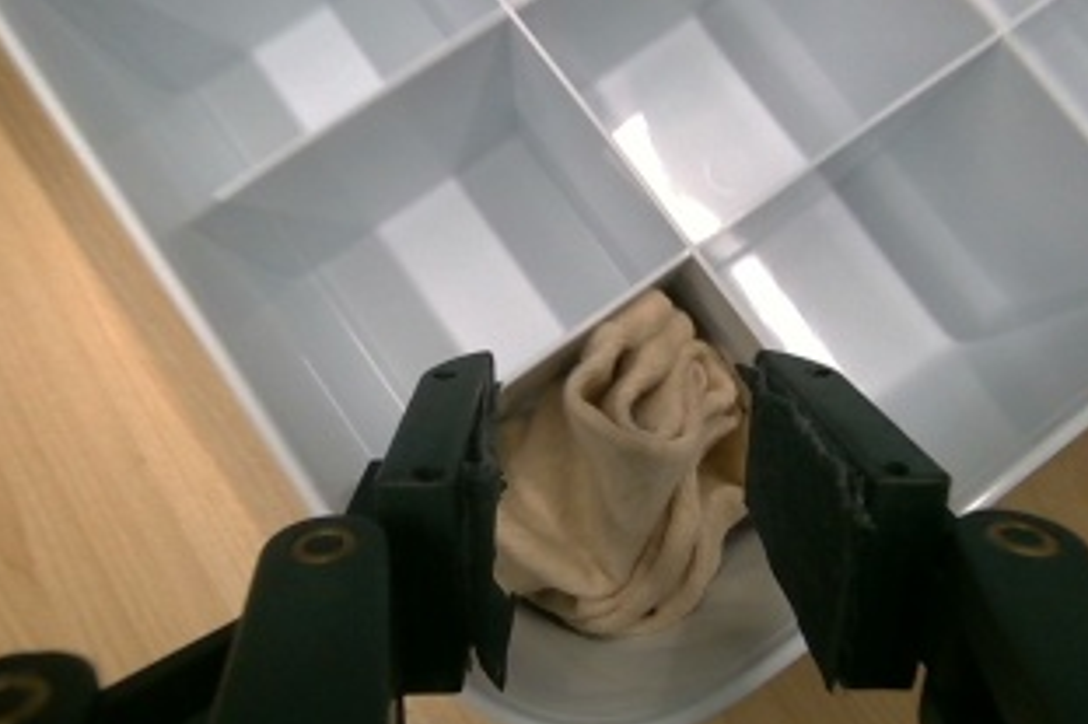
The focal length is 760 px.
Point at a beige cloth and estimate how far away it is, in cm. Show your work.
Pixel: (624, 456)
Edges: (542, 399), (715, 572)
Apparent size = √((715 − 542)² + (572 − 399)²) = 245 px
True size ≈ 4.8 cm
Distance from the camera = focal length × true size ÷ apparent size = 760 × 4.8 ÷ 245 = 14.9 cm
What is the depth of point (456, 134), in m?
0.185
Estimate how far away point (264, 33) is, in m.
0.205
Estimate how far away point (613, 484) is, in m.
0.139
